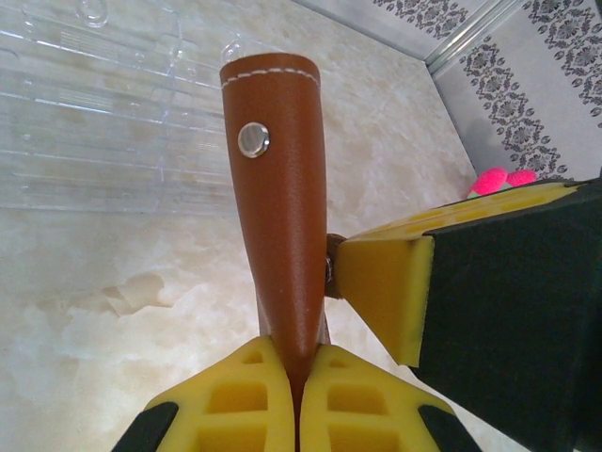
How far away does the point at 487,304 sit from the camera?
7.3cm

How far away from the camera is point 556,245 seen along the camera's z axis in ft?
0.209

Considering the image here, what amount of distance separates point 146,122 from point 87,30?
0.099 m

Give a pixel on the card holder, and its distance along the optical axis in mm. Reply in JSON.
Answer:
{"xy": [282, 207], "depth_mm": 72}

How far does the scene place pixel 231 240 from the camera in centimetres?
31.2

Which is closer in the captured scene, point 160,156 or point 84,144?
point 84,144

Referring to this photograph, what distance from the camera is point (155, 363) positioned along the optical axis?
24.0 centimetres

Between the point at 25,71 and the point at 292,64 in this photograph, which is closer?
the point at 292,64

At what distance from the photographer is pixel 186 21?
39.7 cm

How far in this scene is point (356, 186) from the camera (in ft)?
1.445

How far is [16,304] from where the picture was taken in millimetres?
212

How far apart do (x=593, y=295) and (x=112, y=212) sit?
27.4cm

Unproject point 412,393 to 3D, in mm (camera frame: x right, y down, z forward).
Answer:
(21, 30, 67)

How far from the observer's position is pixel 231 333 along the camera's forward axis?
10.93 inches

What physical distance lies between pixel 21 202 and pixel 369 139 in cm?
39.9

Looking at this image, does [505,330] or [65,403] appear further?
[65,403]

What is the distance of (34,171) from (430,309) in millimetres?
270

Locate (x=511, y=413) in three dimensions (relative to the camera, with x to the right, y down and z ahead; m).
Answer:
(0.042, 0.036, 0.071)
